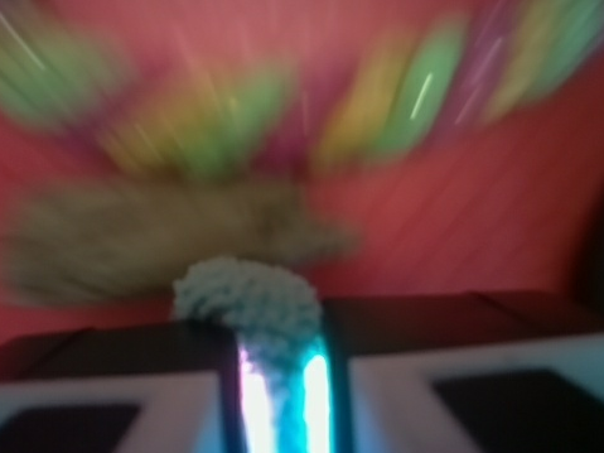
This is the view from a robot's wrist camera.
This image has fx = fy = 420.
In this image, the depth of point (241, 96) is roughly 0.076 meters.
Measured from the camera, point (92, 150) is 0.075 meters away.
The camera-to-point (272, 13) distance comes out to 0.082 meters.
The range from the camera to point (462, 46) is 0.078 meters.
